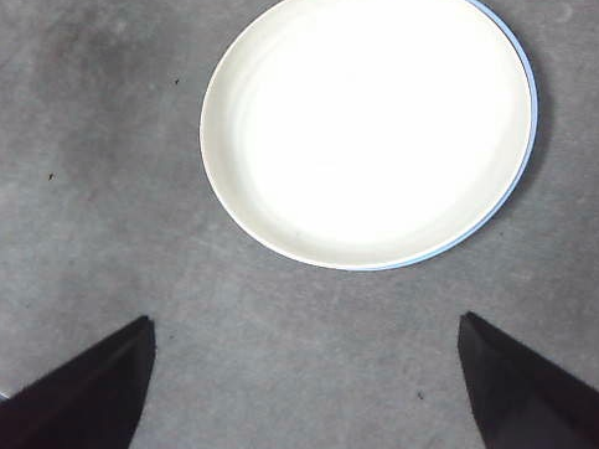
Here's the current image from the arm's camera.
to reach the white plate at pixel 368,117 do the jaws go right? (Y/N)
Y
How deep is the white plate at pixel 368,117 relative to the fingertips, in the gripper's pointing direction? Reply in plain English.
Along the tool axis, the white plate at pixel 368,117 sits beyond the tool tip by 10.5 inches.
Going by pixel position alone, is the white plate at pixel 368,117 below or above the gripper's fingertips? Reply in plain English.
In the shot, the white plate at pixel 368,117 is above the gripper's fingertips.
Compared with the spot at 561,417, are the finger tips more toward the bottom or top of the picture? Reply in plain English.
The finger tips are closer to the top edge than the spot at 561,417.
